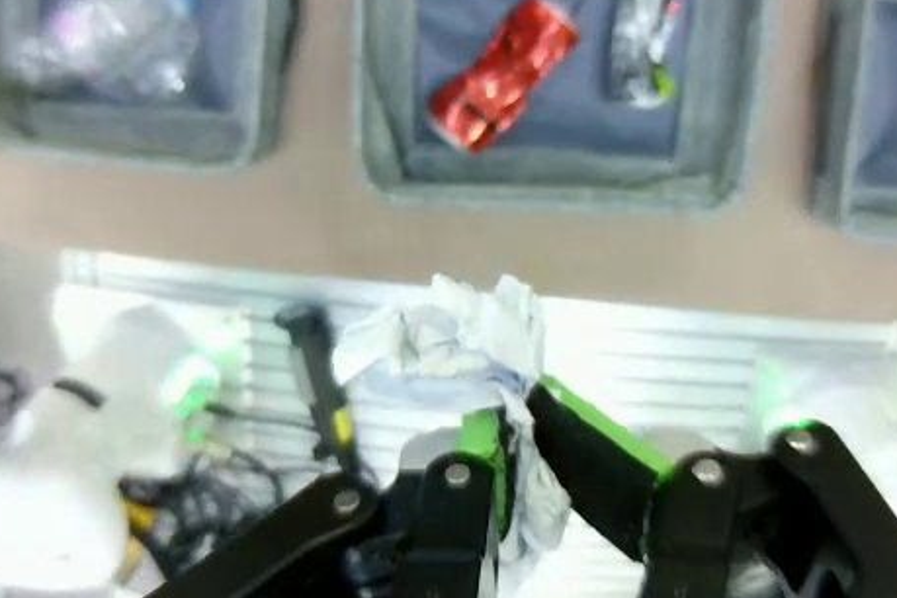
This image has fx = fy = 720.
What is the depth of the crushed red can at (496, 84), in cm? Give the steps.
Real size ≈ 12.6 cm
Edge pixels: (445, 139), (565, 12)
Size in the image = √((565 - 445)² + (139 - 12)²) = 175 px
Distance from the camera = focal length × real size / size in the image = 720 × 12.6 / 175 = 51.8 cm
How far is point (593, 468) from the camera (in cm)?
11.8
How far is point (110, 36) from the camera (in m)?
0.501
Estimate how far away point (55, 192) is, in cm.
58.6
